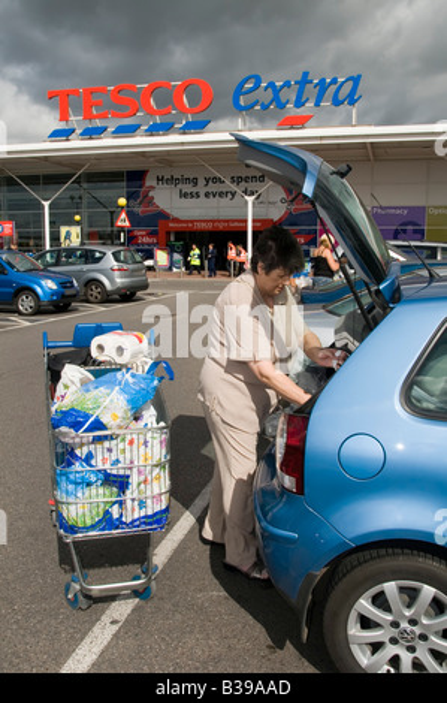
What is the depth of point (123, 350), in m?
3.279
